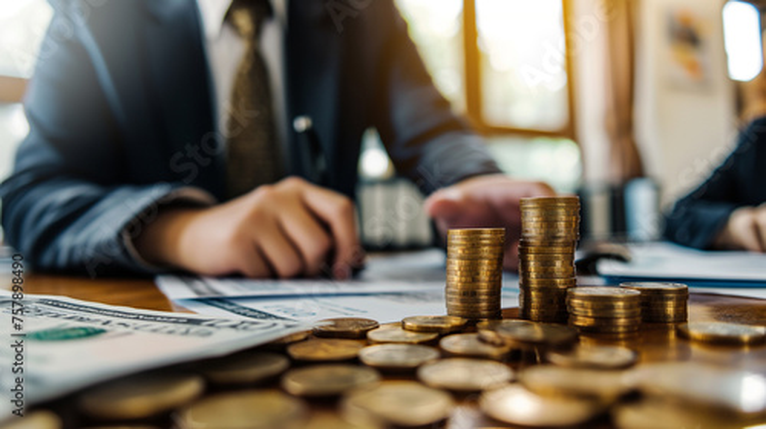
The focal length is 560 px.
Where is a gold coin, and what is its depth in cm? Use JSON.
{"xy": [141, 396], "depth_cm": 10.8}
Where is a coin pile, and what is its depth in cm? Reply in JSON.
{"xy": [547, 256], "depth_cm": 16.9}
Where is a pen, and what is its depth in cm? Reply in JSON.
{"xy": [313, 149], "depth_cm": 37.1}
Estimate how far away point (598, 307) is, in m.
0.151
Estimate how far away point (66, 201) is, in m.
0.276
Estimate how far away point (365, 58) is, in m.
0.459
